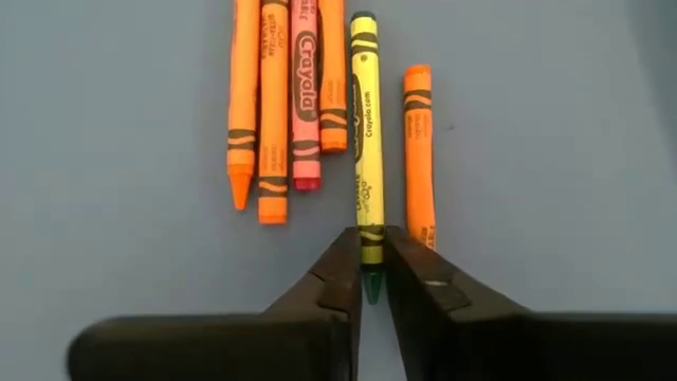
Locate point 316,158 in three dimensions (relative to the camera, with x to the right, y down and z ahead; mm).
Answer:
(-6, -10, 107)

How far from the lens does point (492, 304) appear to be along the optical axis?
0.06 metres

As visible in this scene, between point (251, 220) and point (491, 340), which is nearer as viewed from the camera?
point (491, 340)

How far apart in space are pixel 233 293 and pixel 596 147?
133 mm

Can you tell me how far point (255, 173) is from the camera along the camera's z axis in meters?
0.11

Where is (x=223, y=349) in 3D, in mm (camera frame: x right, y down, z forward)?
(-12, 16, 35)

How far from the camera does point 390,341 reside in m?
0.11

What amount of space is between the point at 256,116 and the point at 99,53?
0.05 m

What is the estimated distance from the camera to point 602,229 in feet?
0.39

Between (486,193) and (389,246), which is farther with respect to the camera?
(486,193)

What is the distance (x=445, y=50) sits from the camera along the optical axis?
118 millimetres

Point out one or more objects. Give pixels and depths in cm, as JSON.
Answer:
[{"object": "pink crayon", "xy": [307, 101], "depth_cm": 10.7}, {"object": "yellow-green crayon", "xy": [366, 148], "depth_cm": 10.6}, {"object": "orange crayon", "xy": [419, 148], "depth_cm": 10.8}]

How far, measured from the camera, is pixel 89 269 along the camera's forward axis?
103 mm

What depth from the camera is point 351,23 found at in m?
0.11

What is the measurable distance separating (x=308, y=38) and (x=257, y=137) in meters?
0.04

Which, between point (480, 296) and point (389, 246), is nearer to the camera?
point (480, 296)

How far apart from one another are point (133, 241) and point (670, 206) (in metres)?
0.18

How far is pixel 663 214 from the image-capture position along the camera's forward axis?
0.399 ft
